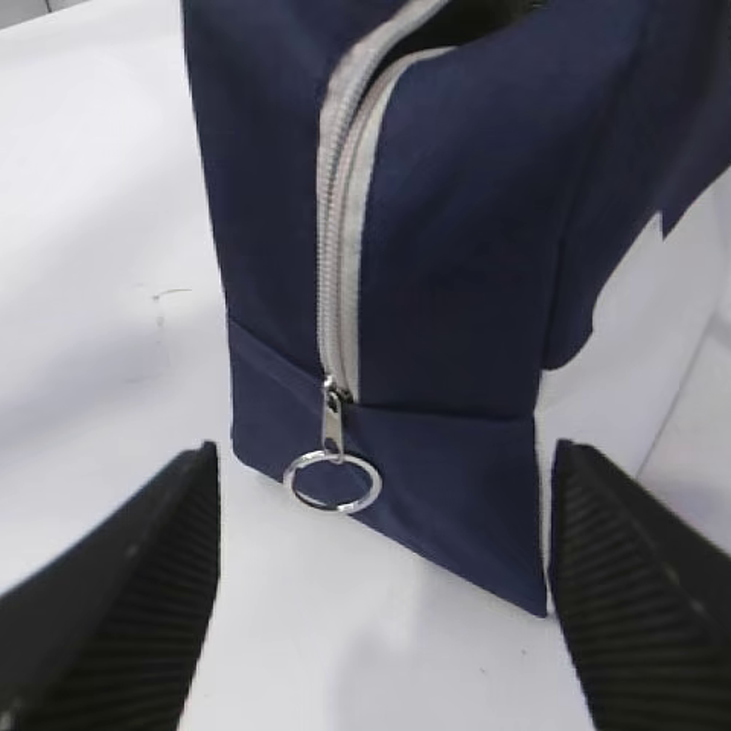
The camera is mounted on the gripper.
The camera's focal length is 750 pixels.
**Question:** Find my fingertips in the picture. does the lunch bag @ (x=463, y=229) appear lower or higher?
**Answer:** The lunch bag @ (x=463, y=229) is higher in the picture.

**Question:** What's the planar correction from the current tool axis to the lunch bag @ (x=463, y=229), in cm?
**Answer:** Shift 1.9 centimeters right and 2.7 centimeters up.

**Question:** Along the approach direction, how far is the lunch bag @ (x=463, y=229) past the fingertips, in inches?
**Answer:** Approximately 2.4 inches.

